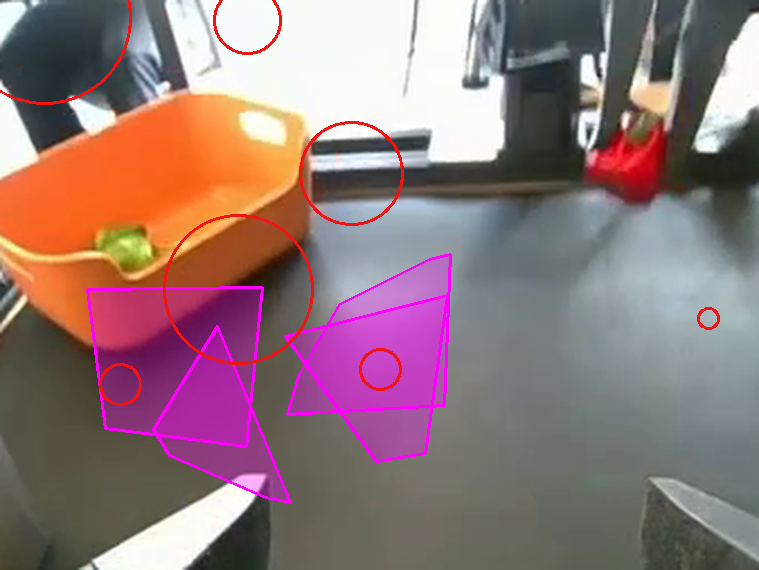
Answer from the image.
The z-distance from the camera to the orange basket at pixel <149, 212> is 53.7 centimetres.
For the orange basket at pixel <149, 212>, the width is 20.3 centimetres.
